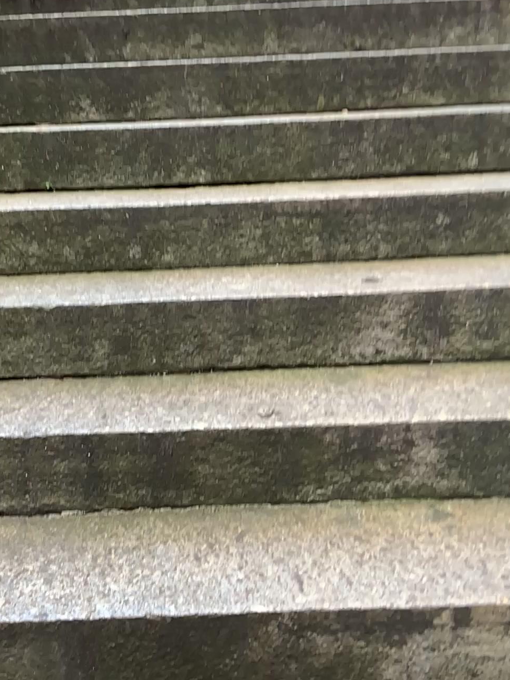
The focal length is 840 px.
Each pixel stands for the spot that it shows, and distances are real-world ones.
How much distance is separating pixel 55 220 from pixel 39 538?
0.90 m

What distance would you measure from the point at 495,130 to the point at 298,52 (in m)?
0.69

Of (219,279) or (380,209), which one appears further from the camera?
(380,209)

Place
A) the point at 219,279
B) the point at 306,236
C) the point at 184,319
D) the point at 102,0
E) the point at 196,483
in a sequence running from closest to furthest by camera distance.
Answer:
the point at 196,483
the point at 184,319
the point at 219,279
the point at 306,236
the point at 102,0

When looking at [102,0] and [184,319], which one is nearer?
[184,319]

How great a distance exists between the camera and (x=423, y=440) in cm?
156

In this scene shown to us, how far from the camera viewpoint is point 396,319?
5.91ft

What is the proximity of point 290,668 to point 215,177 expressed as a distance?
4.63ft

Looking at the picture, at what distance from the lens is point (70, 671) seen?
1.28m

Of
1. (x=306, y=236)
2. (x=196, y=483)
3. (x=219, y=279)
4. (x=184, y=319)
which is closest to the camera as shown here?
(x=196, y=483)

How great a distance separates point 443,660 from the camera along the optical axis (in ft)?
4.24

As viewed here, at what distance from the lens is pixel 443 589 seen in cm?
129

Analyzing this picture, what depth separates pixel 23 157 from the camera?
234 centimetres

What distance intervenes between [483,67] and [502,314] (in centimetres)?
118

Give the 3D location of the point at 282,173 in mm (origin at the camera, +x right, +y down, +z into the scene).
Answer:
(77, -462, 2333)

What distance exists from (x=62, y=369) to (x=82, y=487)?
331mm

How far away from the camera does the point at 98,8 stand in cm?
286

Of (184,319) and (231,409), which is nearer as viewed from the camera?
(231,409)

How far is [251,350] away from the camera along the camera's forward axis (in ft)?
5.82

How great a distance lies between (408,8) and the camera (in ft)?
9.33

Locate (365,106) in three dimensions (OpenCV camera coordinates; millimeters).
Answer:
(333, -706, 2558)

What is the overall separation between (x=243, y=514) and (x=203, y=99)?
150 cm

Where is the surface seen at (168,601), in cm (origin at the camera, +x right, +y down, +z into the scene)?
(-13, 40, 127)
